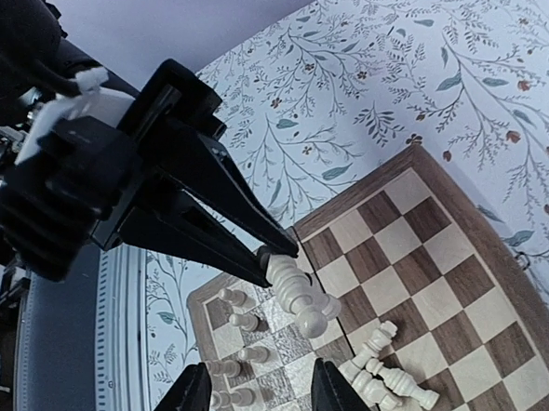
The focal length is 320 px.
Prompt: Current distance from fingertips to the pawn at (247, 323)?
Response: The straight-line distance between the gripper tips and the pawn at (247, 323) is 17.9 centimetres.

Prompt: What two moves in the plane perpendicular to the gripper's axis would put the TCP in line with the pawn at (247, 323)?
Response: To center the pawn at (247, 323) on the tool axis, the gripper moves 0.6 centimetres to the left and 11.3 centimetres down.

